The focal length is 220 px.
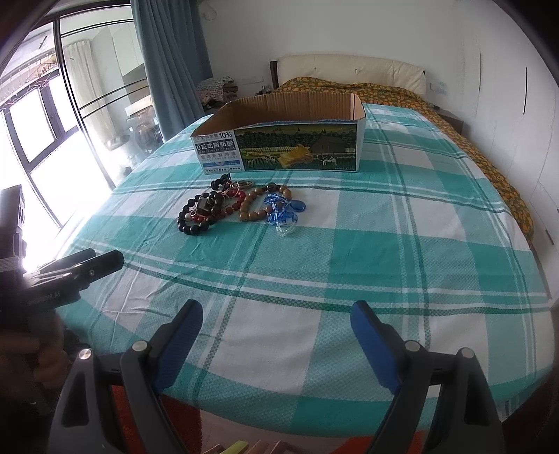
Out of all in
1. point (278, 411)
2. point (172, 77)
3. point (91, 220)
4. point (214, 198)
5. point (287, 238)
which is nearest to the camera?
point (278, 411)

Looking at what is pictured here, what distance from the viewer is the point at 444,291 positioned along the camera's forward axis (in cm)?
15.7

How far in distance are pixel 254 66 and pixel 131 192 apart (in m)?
2.49

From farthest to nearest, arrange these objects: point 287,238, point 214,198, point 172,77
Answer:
1. point 172,77
2. point 214,198
3. point 287,238

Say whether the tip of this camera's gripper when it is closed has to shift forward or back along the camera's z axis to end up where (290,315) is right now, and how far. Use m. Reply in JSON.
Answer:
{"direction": "forward", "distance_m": 0.047}

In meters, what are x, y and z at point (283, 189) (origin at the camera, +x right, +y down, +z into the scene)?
(0.011, -0.071, 0.288)

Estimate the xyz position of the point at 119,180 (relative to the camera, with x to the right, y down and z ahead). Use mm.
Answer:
(-2266, -889, 2414)

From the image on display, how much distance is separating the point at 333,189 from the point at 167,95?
1.91 m

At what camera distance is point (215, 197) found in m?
0.28

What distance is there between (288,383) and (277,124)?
1.009 ft

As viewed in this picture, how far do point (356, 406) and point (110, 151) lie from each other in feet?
11.17

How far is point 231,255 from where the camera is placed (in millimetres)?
233

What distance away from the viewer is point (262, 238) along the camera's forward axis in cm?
24.2

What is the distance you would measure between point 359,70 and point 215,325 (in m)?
2.50

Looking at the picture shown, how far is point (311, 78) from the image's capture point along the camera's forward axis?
1704mm

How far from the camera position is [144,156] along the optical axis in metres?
2.29

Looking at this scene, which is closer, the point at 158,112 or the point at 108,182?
the point at 108,182

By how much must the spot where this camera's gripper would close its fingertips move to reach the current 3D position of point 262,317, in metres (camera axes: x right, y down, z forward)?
(-0.013, 0.030, 0.049)

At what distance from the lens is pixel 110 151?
6.999 ft

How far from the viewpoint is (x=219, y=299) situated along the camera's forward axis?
19.6 cm

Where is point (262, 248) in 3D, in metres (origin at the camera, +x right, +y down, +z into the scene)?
(-0.014, 0.008, 0.232)

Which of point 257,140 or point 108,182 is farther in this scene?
point 108,182

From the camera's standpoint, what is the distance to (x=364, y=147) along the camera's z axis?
0.36m

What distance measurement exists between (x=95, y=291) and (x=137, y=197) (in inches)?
8.96

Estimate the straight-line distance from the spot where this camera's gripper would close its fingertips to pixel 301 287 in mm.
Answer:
68

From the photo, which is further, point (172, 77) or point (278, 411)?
point (172, 77)

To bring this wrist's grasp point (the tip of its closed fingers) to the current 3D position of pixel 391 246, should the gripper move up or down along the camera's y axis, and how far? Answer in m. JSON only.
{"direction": "up", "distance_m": 0.032}
